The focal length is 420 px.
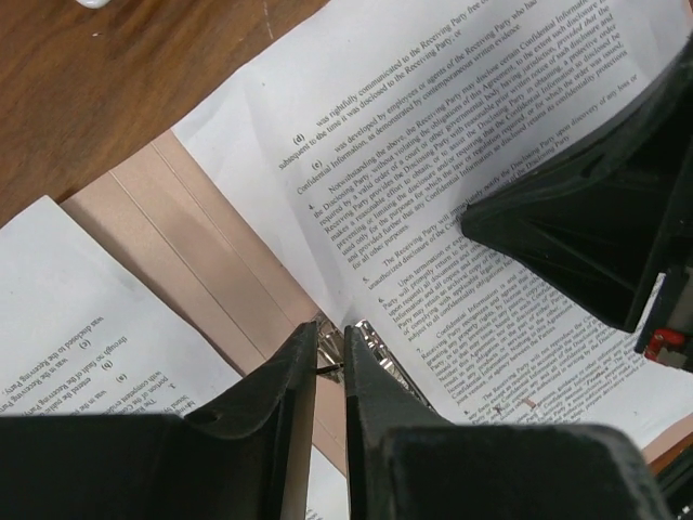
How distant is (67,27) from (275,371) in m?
0.158

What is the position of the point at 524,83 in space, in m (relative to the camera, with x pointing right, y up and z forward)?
(0.078, 0.081, 0.190)

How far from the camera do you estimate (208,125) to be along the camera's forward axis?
17.4 cm

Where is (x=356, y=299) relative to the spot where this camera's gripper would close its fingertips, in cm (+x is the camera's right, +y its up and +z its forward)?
(1.0, 0.7, 5.4)

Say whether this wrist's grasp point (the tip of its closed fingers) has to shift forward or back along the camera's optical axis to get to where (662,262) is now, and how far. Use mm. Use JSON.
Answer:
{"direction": "back", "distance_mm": 28}

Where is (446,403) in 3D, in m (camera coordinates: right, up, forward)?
(0.049, -0.074, 0.224)

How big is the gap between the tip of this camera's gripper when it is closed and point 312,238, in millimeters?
57

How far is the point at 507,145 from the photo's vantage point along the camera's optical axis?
0.642ft

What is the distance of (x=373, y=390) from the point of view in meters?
0.088

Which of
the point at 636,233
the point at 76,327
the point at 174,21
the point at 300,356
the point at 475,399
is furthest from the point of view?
the point at 475,399

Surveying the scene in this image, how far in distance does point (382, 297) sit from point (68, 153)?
0.147 m

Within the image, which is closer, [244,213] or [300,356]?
[300,356]

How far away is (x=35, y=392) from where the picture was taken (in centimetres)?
18.8

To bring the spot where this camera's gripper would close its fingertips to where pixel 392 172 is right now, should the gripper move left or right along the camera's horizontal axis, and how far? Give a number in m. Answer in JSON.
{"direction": "right", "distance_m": 0.026}

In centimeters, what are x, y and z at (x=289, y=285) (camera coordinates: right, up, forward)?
(-2.9, -1.0, 19.5)

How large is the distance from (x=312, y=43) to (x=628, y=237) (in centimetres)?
14.0

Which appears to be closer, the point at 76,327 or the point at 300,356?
the point at 300,356

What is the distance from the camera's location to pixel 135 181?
0.175 metres

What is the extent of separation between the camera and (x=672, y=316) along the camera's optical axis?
12.2cm

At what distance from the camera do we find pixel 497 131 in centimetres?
19.3

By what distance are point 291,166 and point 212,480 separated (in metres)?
0.153

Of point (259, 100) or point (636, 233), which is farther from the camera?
point (259, 100)

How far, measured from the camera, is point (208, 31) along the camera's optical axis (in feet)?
0.547

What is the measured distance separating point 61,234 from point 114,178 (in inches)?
1.29

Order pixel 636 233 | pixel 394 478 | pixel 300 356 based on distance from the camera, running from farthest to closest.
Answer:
pixel 636 233, pixel 300 356, pixel 394 478

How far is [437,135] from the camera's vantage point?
190 millimetres

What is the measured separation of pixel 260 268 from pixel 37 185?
9.5 centimetres
